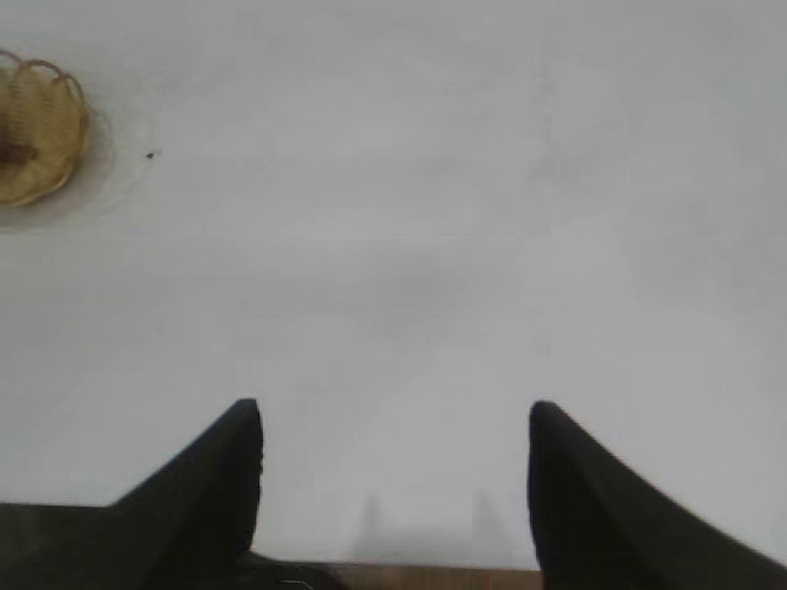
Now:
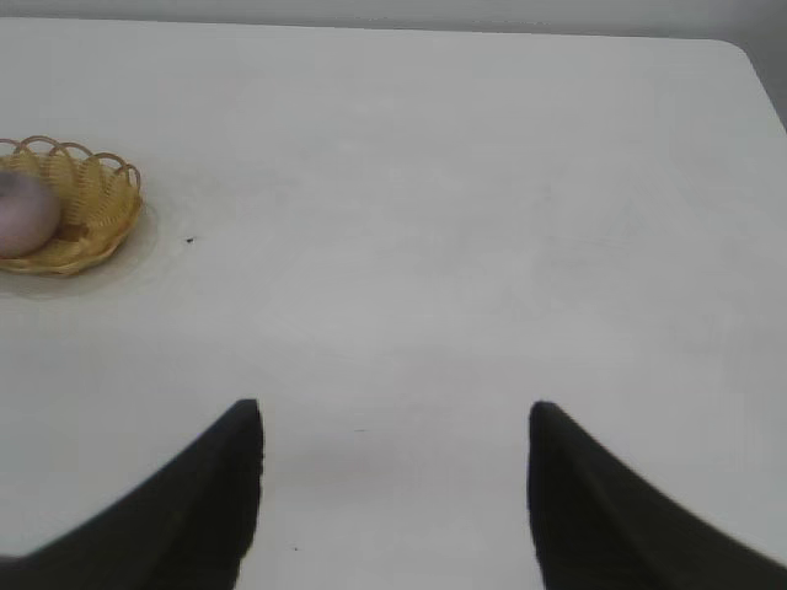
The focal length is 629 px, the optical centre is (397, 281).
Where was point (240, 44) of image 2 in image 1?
out of view
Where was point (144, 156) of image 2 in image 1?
[86, 48]
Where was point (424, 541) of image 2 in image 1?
[416, 476]
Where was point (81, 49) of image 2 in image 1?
out of view
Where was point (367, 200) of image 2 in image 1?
[341, 97]
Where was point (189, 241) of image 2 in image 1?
[150, 156]
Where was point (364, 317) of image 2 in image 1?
[346, 242]
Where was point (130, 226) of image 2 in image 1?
[83, 145]
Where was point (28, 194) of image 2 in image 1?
out of view
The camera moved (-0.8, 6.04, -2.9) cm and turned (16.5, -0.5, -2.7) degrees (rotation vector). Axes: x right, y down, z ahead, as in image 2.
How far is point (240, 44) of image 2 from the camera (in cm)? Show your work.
Same point in image 1: out of view, so can't triangulate
Depth by eye ≈ 61.6 cm
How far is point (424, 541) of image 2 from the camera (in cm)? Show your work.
Same point in image 1: (416, 476)
Lens distortion: small
Without the rotation = (416, 476) rotated by (-16.5, 0.5, 2.7) degrees = (409, 702)
Disparity in y = 702 − 541 = 161 px
Pixels from centre = 702 − 281 = 421 px
Depth = (focal length × move down − pixels from centre × move ahead) ÷ disparity = (629 × 6.04 − 421 × (-2.9)) ÷ 161 = (3799.16 − (-1220.9)) ÷ 161 = 5020.06 ÷ 161 = 31.2 cm
